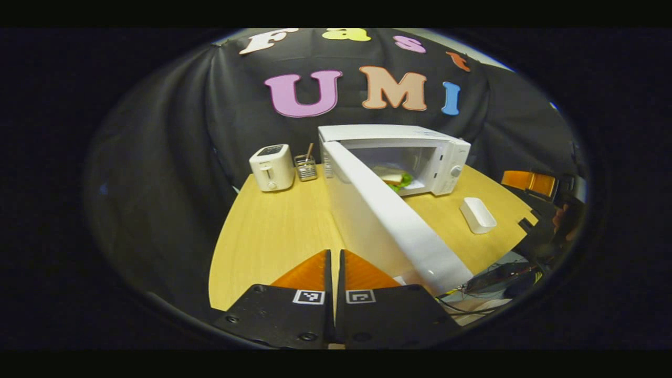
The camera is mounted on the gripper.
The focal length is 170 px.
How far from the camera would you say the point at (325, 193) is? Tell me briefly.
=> The point at (325, 193) sits about 569mm away.
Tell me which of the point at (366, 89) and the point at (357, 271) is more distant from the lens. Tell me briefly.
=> The point at (366, 89).
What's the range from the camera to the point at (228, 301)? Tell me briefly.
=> 223mm or so.
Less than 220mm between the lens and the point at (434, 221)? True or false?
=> False.
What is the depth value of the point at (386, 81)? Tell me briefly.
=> Roughly 557mm from the viewpoint.
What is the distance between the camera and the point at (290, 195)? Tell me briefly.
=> The point at (290, 195) sits about 567mm away.
